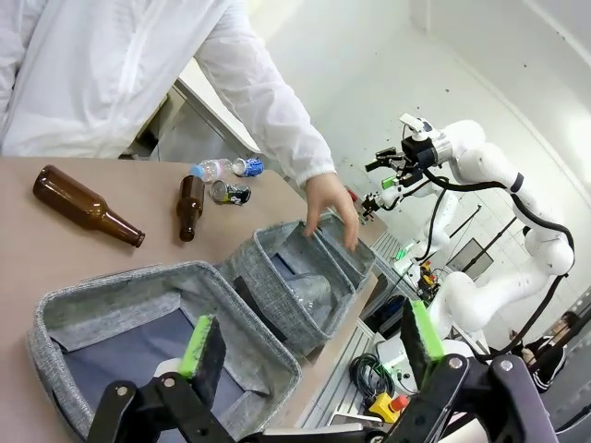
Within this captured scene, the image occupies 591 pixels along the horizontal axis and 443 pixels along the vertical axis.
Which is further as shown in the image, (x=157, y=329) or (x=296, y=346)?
(x=296, y=346)

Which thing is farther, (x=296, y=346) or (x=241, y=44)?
(x=241, y=44)

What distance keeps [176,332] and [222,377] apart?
0.086 metres

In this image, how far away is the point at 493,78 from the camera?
2.608 metres

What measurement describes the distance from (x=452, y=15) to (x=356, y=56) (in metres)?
1.026

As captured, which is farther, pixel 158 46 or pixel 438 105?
pixel 438 105

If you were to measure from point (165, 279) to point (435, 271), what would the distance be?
2497 millimetres

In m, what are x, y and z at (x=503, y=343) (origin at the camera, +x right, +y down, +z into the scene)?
(2.188, 1.231, 2.902)

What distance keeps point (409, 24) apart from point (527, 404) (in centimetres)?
370.6

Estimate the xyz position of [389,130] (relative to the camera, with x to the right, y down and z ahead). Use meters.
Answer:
(0.927, -0.957, 3.150)

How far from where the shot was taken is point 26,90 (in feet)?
1.189

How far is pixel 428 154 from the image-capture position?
77.5 centimetres

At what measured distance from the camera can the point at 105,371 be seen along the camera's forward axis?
300 mm

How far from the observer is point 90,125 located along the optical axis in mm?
493

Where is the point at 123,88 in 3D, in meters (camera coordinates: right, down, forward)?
(-0.295, -0.238, 0.486)

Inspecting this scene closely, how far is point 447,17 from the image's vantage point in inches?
97.73

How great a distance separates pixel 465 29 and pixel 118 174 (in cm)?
317.2

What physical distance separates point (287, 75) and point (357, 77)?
1.213 meters

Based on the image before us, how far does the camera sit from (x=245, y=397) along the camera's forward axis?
412 mm

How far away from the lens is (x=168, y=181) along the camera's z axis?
2.218ft

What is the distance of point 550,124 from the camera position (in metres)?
2.359

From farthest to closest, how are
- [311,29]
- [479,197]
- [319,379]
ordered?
[479,197] → [311,29] → [319,379]

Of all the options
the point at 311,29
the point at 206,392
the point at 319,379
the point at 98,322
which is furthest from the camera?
the point at 311,29
